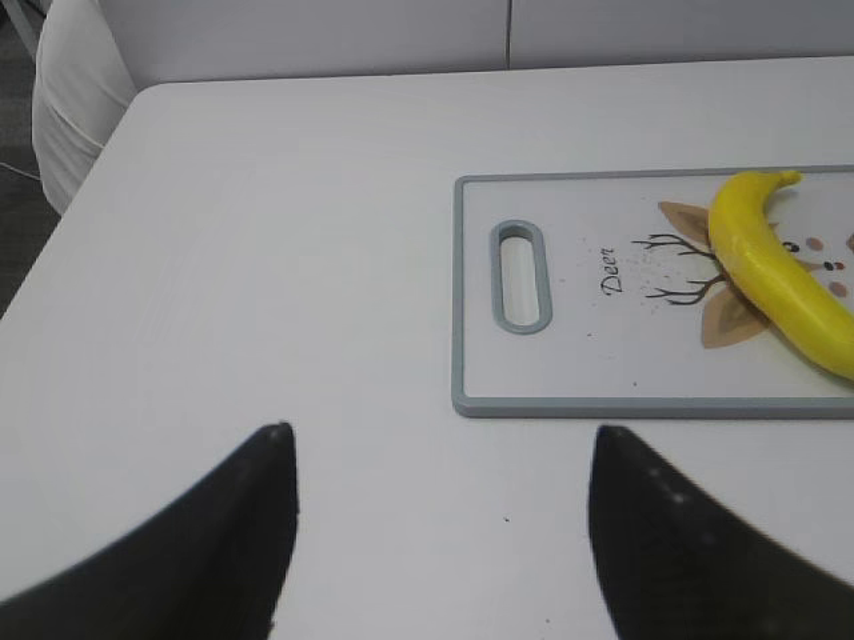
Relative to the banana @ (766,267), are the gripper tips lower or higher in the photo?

lower

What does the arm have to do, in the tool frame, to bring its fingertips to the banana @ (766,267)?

right 20.8 cm, down 5.4 cm and forward 29.8 cm

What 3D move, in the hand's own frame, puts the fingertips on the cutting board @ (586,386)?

right 9.1 cm, down 11.7 cm and forward 25.6 cm

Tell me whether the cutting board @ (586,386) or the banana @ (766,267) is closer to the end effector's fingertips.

cutting board

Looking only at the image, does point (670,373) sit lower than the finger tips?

no

